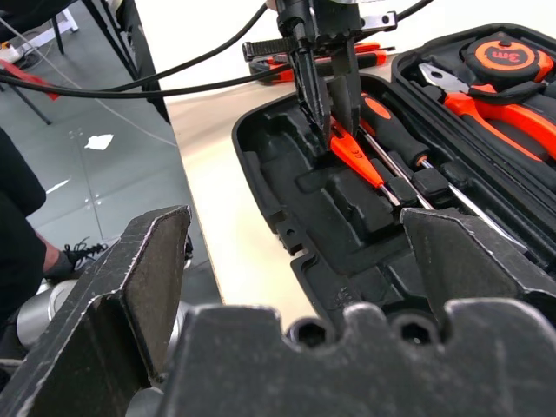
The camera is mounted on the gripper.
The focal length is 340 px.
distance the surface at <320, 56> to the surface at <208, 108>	12 centimeters.
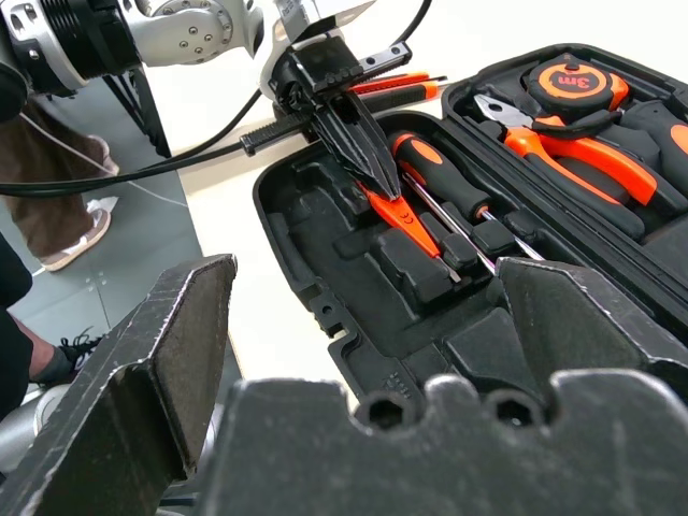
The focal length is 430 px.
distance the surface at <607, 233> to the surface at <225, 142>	28 centimeters.
